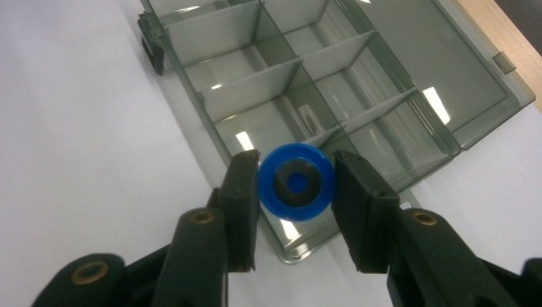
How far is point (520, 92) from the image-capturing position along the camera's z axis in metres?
0.240

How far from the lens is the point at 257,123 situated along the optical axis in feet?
0.637

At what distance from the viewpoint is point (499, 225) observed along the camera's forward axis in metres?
0.209

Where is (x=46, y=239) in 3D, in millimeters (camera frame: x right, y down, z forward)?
(-121, 47, 148)

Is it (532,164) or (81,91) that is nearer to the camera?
(81,91)

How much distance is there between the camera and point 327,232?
5.76 inches

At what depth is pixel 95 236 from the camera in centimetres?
15.4

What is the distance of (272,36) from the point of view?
183 mm

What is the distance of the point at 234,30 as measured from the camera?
0.623ft

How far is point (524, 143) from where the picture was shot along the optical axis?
238mm

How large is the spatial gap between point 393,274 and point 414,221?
15 mm

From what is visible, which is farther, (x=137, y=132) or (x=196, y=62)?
(x=196, y=62)

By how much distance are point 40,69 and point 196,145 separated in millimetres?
111

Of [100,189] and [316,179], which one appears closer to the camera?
[316,179]

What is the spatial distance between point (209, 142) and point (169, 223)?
0.056 m

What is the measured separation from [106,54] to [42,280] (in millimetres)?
142

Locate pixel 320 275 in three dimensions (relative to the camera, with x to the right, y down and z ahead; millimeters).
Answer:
(31, 75, 171)
